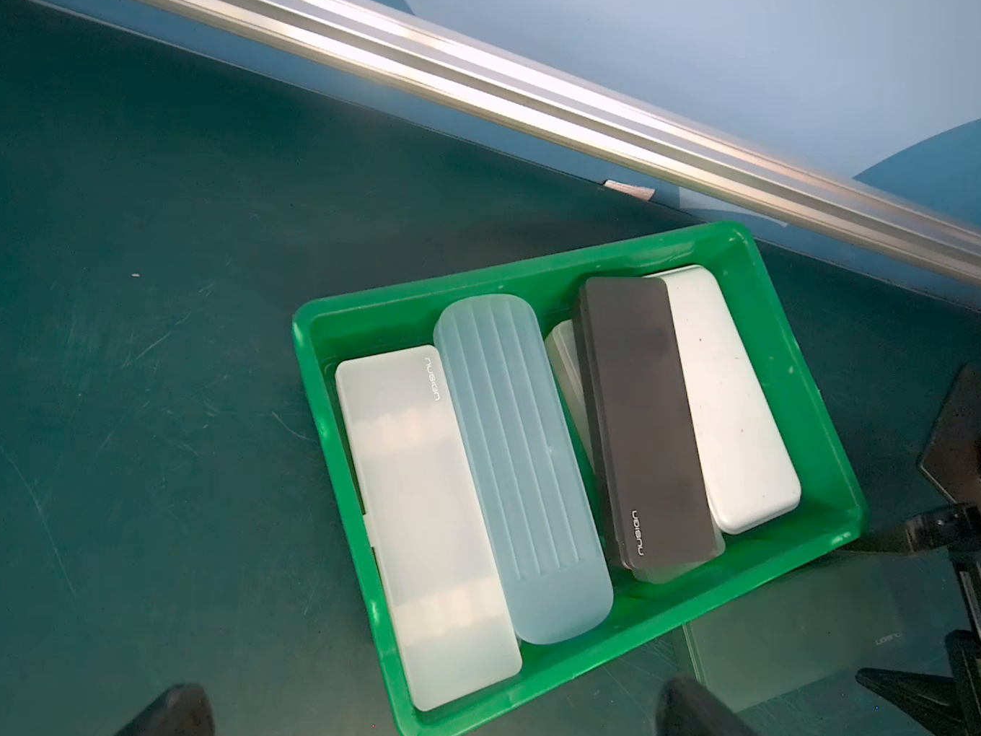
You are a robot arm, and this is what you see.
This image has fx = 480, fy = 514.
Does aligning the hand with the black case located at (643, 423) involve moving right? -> Yes.
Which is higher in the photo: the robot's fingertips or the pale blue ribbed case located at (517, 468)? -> The pale blue ribbed case located at (517, 468).
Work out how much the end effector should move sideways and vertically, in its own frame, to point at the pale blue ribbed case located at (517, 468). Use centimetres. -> 5.1 to the right; 9.5 down
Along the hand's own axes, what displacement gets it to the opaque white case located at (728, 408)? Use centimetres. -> 22.5 to the right; 9.3 down; 26.8 forward
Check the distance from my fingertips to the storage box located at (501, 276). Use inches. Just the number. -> 10.7
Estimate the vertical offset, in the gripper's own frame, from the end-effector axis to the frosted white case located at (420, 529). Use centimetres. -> 10.7 down
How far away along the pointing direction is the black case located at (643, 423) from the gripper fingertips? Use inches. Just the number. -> 9.0
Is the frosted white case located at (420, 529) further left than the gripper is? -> Yes.
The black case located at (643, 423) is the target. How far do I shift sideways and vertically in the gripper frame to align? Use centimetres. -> 14.3 to the right; 8.4 down
